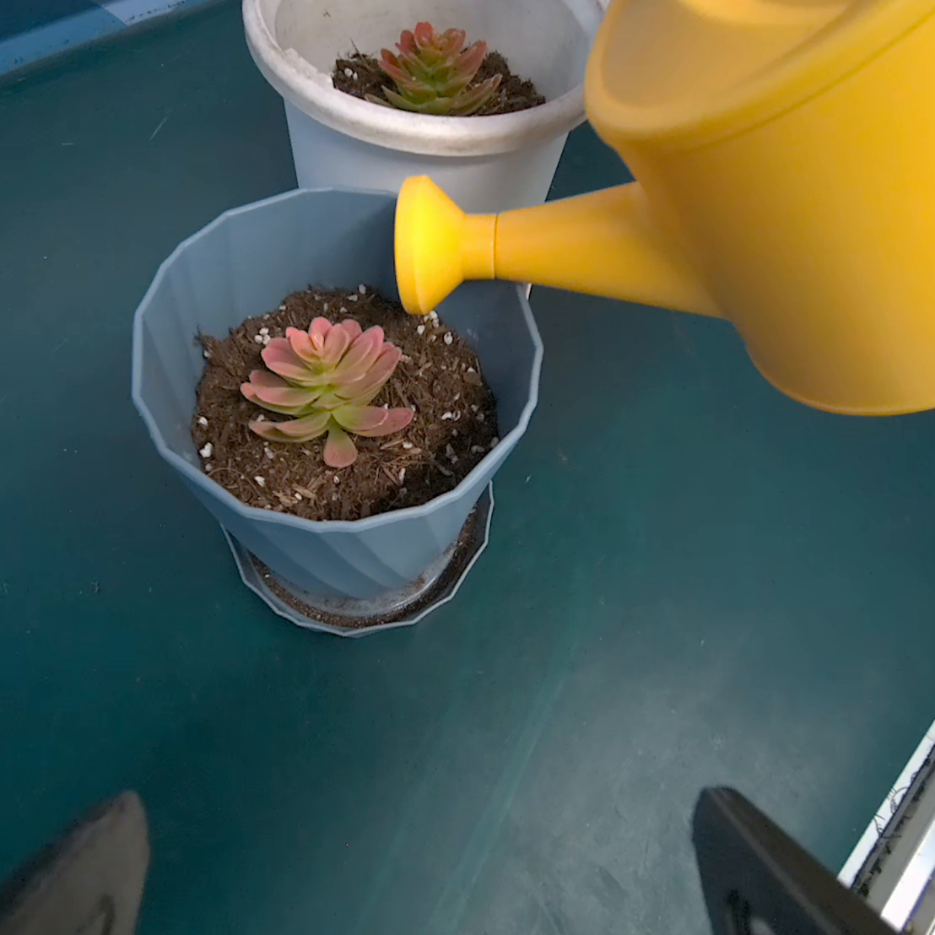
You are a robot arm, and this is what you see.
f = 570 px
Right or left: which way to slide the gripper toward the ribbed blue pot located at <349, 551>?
The ribbed blue pot located at <349, 551>? left.

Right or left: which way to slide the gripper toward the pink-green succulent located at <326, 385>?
The pink-green succulent located at <326, 385>? left.

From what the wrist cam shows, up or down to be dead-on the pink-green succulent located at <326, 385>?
I'd say up.

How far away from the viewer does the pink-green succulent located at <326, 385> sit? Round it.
The camera is 8 inches from the pink-green succulent located at <326, 385>.

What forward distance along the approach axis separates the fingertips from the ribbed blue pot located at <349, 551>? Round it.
3 inches more.

